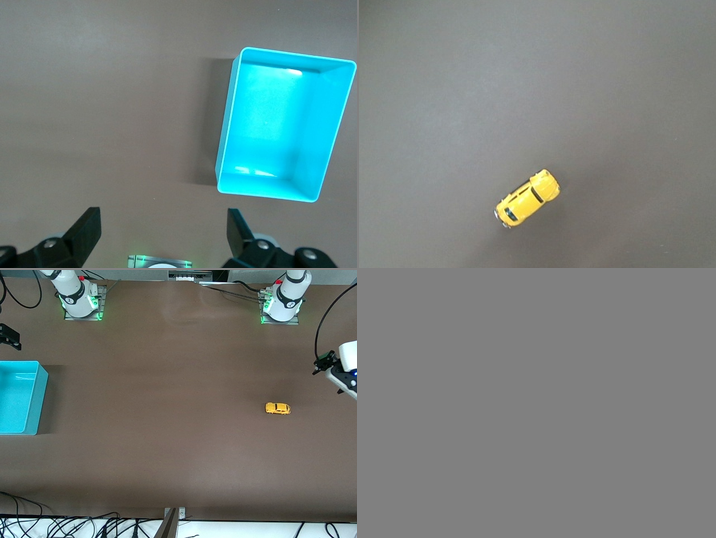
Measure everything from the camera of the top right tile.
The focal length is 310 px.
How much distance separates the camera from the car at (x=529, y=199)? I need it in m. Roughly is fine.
The car at (x=529, y=199) lies at roughly 0.48 meters from the camera.

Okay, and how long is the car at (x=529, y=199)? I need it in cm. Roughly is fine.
In the real world, the longest dimension of the car at (x=529, y=199) is about 11 centimeters.

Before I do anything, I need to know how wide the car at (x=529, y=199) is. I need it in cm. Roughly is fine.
The width of the car at (x=529, y=199) is 4 centimeters.

